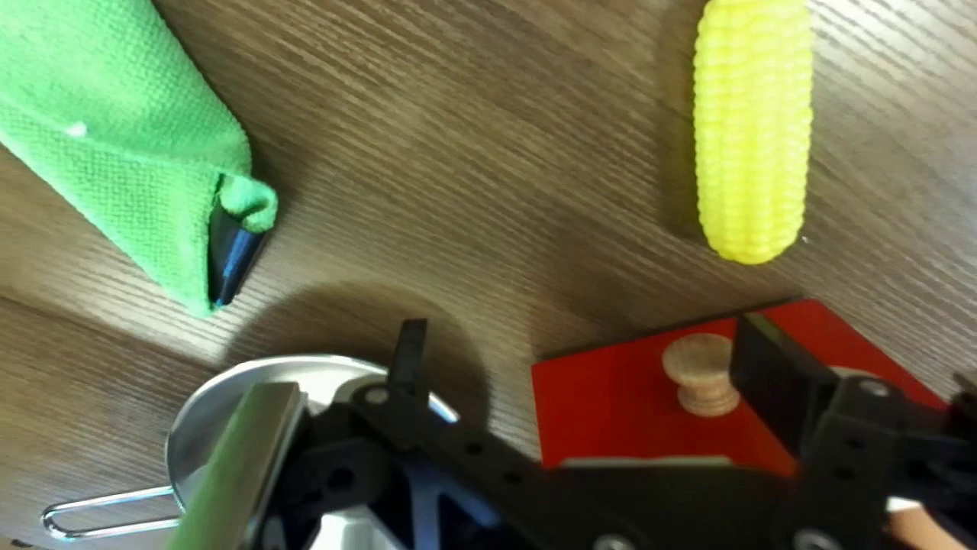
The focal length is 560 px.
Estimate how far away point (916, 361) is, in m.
0.238
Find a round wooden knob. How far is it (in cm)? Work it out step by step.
Position in the image: (698, 363)
Edge pixels: (694, 334), (707, 418)
Apparent size = sqrt((707 - 694)^2 + (418 - 334)^2) = 85 px
Physical size: about 3.0 cm
Distance from the camera = focal length * physical size / apparent size = 560 * 3.0 / 85 = 19.8 cm
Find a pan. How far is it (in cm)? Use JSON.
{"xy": [217, 404], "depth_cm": 23.4}
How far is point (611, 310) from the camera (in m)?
0.231
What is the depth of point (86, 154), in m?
0.186
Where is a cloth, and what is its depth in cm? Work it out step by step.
Position in the image: (114, 153)
Edge pixels: (69, 202), (193, 65)
Apparent size = sqrt((193 - 69)^2 + (202 - 65)^2) = 185 px
Physical size: about 6.4 cm
Distance from the camera = focal length * physical size / apparent size = 560 * 6.4 / 185 = 19.4 cm
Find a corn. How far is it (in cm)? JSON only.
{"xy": [751, 145], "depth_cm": 16.4}
